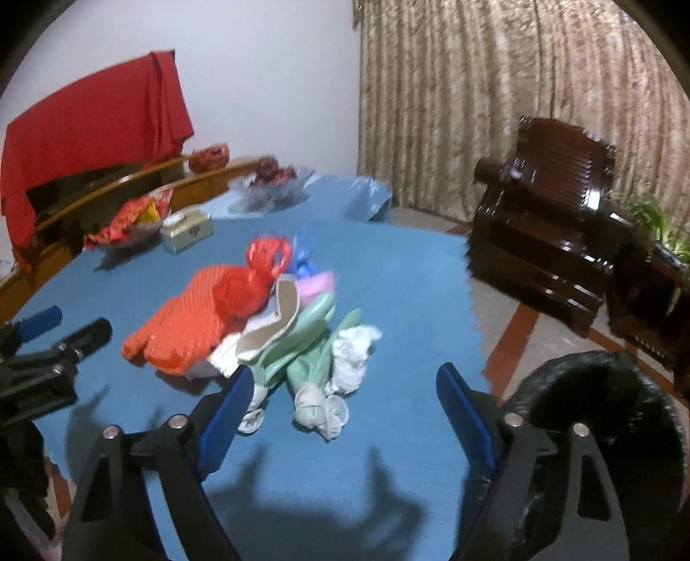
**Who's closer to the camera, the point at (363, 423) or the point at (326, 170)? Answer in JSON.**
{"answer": "point at (363, 423)"}

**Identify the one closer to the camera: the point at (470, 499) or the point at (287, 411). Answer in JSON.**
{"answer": "point at (470, 499)"}

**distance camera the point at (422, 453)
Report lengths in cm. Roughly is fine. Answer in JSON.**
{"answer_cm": 19}

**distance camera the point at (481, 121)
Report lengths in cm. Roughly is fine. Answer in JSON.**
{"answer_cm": 150}

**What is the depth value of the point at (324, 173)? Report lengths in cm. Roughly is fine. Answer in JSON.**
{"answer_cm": 223}

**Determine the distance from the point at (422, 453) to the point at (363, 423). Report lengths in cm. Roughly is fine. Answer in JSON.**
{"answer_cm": 6}

